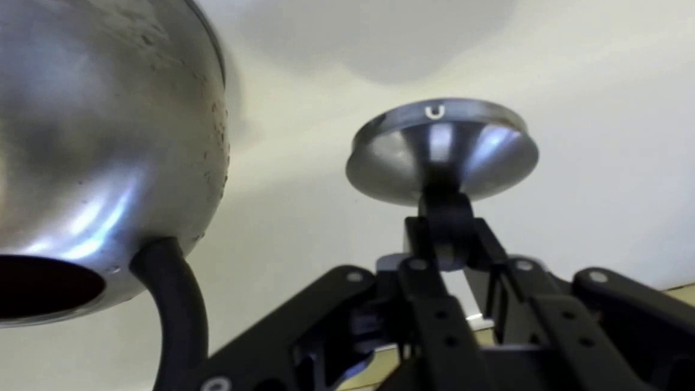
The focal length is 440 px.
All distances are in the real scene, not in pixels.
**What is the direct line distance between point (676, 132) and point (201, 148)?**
35.9 cm

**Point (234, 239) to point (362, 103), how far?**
14.7 cm

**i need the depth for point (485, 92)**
31.9 cm

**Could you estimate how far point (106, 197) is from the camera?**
17.3 cm

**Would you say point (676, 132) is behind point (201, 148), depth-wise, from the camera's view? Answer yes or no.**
Yes

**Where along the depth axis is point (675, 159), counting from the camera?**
34.9 cm

